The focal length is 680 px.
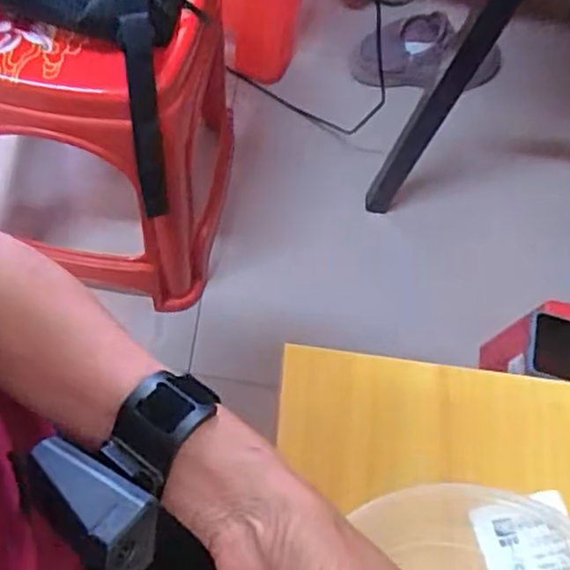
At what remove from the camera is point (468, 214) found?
109.0cm

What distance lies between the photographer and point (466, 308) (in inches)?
44.13

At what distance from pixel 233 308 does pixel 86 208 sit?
12.41 inches

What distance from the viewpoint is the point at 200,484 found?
0.302 meters

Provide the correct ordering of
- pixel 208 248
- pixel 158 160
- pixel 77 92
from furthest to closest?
pixel 208 248 → pixel 158 160 → pixel 77 92

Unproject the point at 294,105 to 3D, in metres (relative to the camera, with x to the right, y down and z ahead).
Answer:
(0.015, -0.321, 1.211)

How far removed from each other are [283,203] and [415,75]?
0.983ft

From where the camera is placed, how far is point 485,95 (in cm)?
125.5

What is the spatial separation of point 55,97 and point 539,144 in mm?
925

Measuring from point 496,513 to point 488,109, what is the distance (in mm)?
974

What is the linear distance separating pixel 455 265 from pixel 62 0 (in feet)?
2.404

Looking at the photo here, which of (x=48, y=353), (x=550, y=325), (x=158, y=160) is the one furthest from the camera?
(x=550, y=325)

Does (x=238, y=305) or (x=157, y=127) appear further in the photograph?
(x=238, y=305)

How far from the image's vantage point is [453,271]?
1.116m

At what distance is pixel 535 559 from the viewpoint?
43.1cm

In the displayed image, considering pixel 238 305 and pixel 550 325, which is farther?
pixel 238 305

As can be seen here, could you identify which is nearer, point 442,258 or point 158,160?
point 158,160

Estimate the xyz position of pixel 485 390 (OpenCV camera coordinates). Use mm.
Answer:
(127, 67, 461)

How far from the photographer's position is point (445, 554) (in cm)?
42.6

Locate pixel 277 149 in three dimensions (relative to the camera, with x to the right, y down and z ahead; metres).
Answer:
(-0.015, -0.242, 1.205)

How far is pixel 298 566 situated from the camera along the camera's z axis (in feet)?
0.930

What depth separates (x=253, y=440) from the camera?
31.0cm

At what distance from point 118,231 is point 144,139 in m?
0.413
